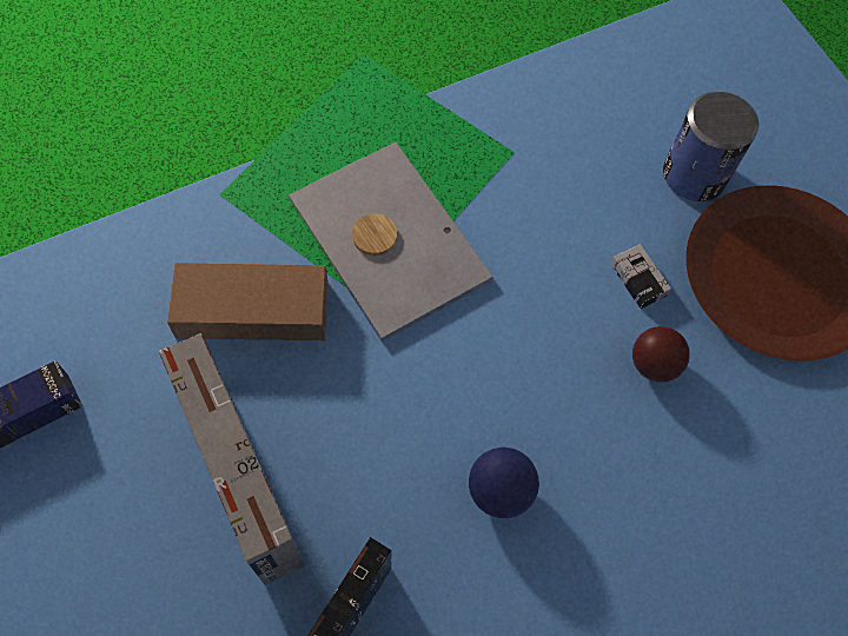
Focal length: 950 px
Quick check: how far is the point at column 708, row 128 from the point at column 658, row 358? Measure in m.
Around 0.247 m.

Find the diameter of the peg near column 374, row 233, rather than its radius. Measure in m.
Around 0.048 m.

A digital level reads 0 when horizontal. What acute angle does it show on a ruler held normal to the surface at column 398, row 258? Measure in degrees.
Around 90 degrees.

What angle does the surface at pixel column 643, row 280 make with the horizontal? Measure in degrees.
Around 0 degrees.

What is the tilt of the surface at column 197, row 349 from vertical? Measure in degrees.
Around 90 degrees.

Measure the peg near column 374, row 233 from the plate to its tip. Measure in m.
Around 0.007 m.

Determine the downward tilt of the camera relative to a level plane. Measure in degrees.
Around 65 degrees.

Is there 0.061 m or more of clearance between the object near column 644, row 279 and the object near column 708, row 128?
Yes.

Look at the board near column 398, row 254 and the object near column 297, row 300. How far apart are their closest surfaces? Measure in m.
Around 0.014 m.

